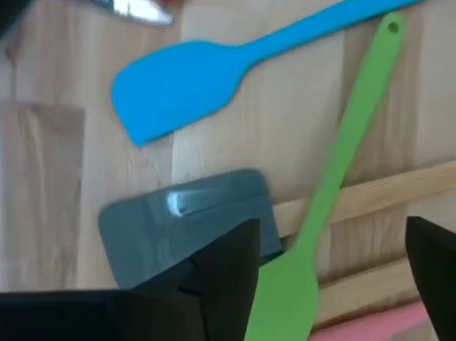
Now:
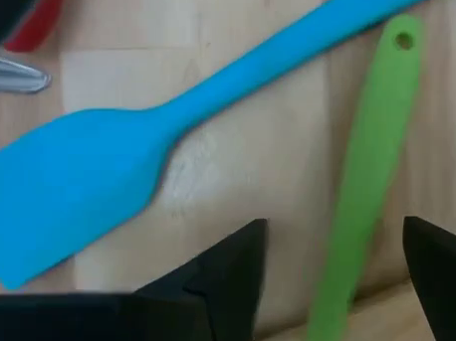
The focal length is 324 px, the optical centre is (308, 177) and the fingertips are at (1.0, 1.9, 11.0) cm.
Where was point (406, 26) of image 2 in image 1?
[396, 19]
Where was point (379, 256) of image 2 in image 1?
[363, 161]
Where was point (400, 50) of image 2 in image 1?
[390, 33]
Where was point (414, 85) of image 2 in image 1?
[397, 56]
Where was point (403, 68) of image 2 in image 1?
[391, 44]
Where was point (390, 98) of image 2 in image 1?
[382, 62]
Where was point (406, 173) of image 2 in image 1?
[386, 113]
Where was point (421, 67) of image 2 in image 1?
[403, 47]
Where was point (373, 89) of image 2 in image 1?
[372, 55]
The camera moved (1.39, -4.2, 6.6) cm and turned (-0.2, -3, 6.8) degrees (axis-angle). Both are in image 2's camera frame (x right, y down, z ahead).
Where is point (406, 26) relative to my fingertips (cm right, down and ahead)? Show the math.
In image 1: (396, 19)
Lens distortion: small
Corrected for the turn = (396, 19) rotated by (0.2, 3, -6.8) degrees = (395, 5)
Disparity in y = 5 - 26 = -21 px
Pixels from centre = 5 - 177 = -172 px
Depth = (focal length * move down - pixels from centre * move ahead) / disparity = (324 * (-4.2) - (-172) * 6.6) / (-21) = (-1360.8 - (-1135.2)) / (-21) = -225.6 / (-21) = 10.7 cm
Right of the camera = (x - centre x) * depth / focal length = (406 - 308) * 10.7 / 324 = 3.2 cm
Down from the camera = (y - centre y) * depth / focal length = (26 - 177) * 10.7 / 324 = -5.0 cm
From the fingertips = (right, down, depth) - fingertips = (3.2, -5.0, 10.7) - (1.0, 1.9, 11.0) = (2.2, -6.9, -0.3) cm
Between the fingers? no
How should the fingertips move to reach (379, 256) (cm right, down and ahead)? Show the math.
In image 1: (363, 161)
Lens distortion: small
Corrected for the turn = (363, 161) rotated by (0.2, 3, -6.8) degrees = (378, 152)
Disparity in y = 152 - 256 = -104 px
Pixels from centre = 152 - 177 = -25 px
Depth = (focal length * move down - pixels from centre * move ahead) / disparity = (324 * (-4.2) - (-25) * 6.6) / (-104) = (-1360.8 - (-165)) / (-104) = -1195.8 / (-104) = 11.5 cm
Right of the camera = (x - centre x) * depth / focal length = (379 - 308) * 11.5 / 324 = 2.5 cm
Down from the camera = (y - centre y) * depth / focal length = (256 - 177) * 11.5 / 324 = 2.8 cm
From the fingertips = (right, down, depth) - fingertips = (2.5, 2.8, 11.5) - (1.0, 1.9, 11.0) = (1.5, 0.9, 0.5) cm
Between the fingers? maybe
